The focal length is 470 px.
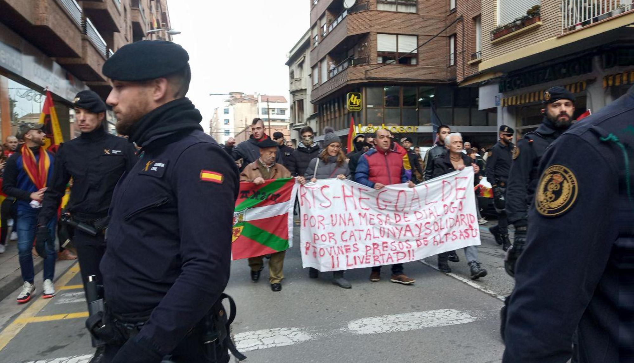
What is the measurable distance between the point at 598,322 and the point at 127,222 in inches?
57.8

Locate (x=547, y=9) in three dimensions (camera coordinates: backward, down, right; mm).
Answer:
(-13438, -4921, 6602)

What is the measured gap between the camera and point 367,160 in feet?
20.4

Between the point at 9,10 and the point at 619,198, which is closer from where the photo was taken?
the point at 619,198

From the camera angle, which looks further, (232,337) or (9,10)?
(9,10)

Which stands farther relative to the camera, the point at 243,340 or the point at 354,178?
the point at 354,178

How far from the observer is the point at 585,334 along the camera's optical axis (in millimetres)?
1225

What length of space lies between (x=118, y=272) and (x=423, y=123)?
2813cm

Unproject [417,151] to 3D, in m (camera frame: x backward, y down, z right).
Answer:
(-14.34, -0.92, 3.06)

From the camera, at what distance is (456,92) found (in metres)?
28.7

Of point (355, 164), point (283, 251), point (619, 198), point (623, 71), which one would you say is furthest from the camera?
point (623, 71)

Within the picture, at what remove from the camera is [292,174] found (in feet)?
30.8

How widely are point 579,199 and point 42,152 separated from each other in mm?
6204

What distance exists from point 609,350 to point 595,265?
24cm

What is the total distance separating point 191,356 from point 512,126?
16.6 meters

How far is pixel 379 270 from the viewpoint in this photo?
619cm

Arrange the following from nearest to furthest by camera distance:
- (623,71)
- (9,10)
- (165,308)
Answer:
(165,308)
(9,10)
(623,71)

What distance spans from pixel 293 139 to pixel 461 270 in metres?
46.0

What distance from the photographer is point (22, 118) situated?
11.9m

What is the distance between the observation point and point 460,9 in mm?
22469

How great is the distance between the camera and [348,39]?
2919 centimetres

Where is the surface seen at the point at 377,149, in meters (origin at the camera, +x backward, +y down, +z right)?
(-6.25, -0.42, 0.80)

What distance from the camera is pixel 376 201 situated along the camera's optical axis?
20.4ft
